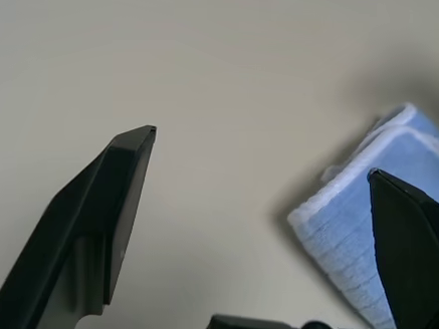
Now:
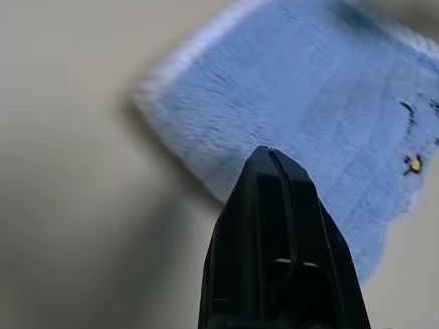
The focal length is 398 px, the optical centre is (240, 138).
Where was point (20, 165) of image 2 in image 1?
[235, 232]
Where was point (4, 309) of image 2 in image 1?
hidden
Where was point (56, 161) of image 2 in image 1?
[256, 232]
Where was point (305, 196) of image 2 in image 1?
on the gripper
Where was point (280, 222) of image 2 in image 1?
on the gripper
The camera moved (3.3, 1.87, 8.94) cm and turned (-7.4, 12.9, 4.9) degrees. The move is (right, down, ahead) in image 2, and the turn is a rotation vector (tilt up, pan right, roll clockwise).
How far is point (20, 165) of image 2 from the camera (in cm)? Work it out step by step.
In image 1: (235, 232)
Lens distortion: small
With the camera's turn undone = (235, 232) rotated by (7.4, -12.9, -4.9) degrees = (151, 185)
Parallax in x = 151 − 20 = 131 px
Pixels from centre = 151 − 240 = -89 px
Depth = (focal length × move right − pixels from centre × move ahead) / parallax = (398 × 3.3 − (-89) × 8.94) / 131 = (1313.4 − (-795.66)) / 131 = 2109.06 / 131 = 16.1 cm
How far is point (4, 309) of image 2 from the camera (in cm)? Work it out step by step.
In image 1: hidden, so can't triangulate
Depth by eye ≈ 13.6 cm
